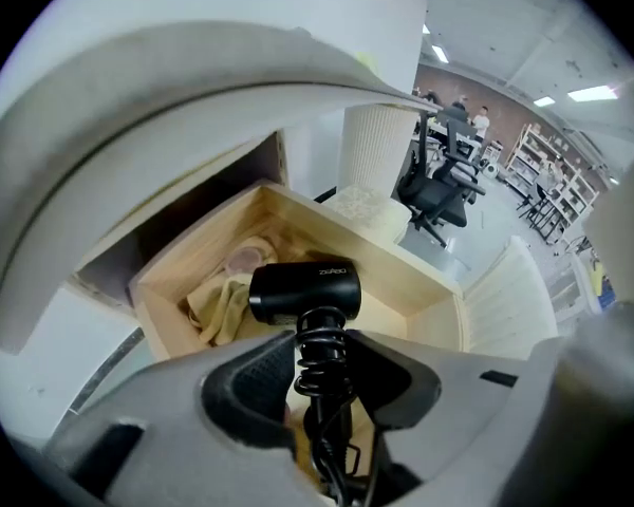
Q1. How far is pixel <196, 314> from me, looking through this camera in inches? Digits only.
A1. 7

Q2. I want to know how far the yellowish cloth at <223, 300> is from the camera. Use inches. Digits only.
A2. 8

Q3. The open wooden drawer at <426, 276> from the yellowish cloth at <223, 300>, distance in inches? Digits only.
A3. 10

